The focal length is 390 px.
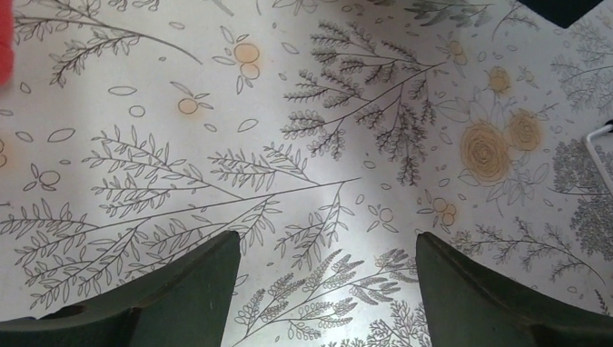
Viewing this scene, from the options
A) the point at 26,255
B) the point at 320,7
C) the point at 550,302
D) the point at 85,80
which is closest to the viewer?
the point at 550,302

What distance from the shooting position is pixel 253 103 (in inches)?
7.99

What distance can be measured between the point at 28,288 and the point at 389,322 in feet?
0.53

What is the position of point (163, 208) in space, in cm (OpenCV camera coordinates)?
(-6.4, 1.6, 18.0)

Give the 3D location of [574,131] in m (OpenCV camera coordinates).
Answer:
(0.197, -0.031, 0.273)

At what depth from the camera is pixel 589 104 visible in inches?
11.18

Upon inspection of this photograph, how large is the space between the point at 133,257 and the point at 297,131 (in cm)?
9.8

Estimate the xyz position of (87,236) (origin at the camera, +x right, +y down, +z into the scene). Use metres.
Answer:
(-0.091, 0.027, 0.169)

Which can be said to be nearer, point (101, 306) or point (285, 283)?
point (101, 306)

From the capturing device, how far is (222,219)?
0.19 metres

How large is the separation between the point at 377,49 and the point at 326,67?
0.04m

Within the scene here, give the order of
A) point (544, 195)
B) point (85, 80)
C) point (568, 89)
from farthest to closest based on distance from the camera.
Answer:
point (568, 89) → point (544, 195) → point (85, 80)

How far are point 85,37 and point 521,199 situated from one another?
0.26 m

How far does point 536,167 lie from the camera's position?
0.25 m

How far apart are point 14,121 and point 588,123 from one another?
1.149ft

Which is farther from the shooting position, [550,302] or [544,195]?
[544,195]

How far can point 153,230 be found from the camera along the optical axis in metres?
0.18

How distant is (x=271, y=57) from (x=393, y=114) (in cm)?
7.6

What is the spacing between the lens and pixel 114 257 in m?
0.17

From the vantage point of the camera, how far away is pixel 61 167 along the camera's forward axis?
0.17 meters

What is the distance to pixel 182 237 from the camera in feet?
0.59

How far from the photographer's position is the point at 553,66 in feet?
0.92
